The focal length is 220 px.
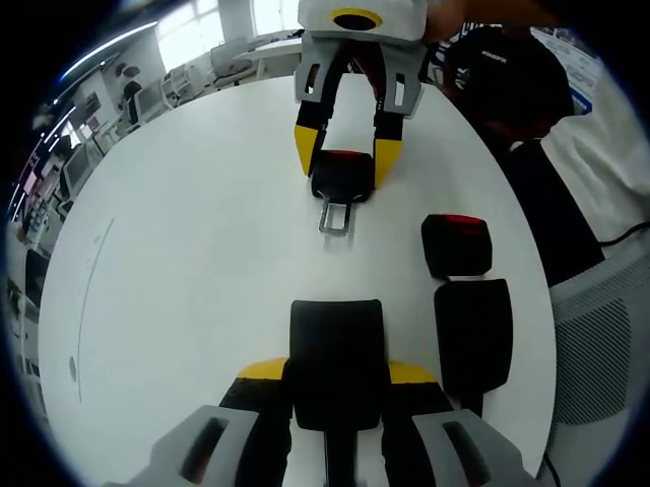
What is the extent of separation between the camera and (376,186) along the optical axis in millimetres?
178

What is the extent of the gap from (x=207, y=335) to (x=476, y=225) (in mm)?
209

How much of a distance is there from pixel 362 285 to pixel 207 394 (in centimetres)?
13.7

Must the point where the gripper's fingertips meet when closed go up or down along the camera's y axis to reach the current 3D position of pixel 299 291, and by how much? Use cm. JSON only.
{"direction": "up", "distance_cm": 3.6}

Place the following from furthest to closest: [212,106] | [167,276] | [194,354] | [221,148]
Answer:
[212,106] → [221,148] → [167,276] → [194,354]

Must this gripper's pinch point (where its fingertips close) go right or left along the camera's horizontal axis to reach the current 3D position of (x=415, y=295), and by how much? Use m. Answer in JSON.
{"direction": "right", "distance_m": 0.054}

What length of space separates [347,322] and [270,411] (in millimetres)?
56

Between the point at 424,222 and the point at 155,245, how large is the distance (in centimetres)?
24.8

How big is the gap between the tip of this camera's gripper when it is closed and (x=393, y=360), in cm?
3.6

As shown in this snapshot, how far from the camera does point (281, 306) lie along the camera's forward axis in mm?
141

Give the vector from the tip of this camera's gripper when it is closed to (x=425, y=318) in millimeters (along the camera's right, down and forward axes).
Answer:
(59, -18, 20)

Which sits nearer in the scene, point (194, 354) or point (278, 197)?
point (194, 354)

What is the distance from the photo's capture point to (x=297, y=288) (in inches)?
5.75

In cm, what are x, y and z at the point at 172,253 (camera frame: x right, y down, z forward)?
(-14.9, -0.6, 15.9)

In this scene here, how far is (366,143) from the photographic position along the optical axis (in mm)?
219

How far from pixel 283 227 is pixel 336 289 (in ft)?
0.22

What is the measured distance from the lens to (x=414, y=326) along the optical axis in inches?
5.26

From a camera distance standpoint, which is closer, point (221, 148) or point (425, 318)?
point (425, 318)

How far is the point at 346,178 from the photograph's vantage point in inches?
6.43

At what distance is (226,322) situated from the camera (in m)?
0.14

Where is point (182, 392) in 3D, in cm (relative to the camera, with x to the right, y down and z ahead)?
(-11.3, 9.9, 10.9)

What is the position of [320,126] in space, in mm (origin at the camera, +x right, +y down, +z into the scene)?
(-11, -109, 153)

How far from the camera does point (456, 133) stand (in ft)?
0.81

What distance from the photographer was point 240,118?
0.26m

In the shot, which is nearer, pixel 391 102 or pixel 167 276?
pixel 391 102

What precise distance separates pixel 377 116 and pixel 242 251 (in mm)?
149

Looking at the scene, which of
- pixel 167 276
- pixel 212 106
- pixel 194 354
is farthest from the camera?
pixel 212 106
